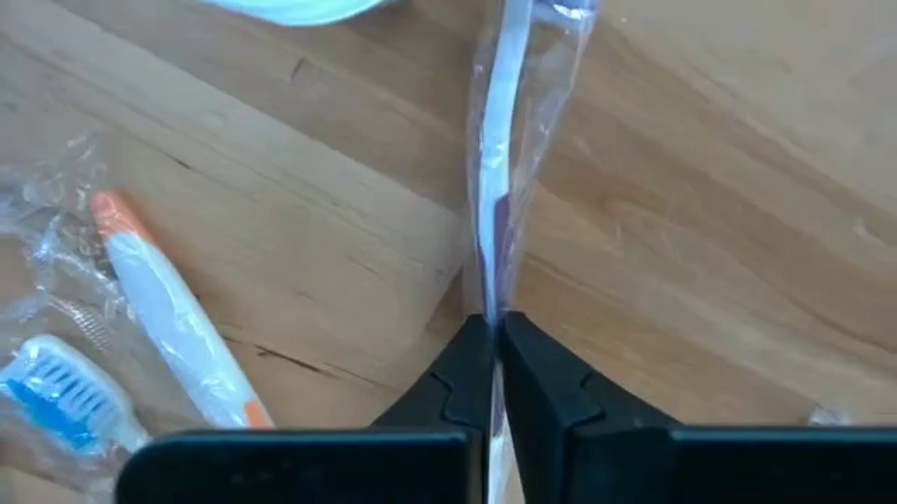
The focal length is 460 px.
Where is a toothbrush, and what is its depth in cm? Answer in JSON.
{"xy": [182, 333], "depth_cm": 11.4}
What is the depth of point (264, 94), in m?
0.102
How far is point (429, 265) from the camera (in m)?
0.116
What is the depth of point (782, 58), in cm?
10.0
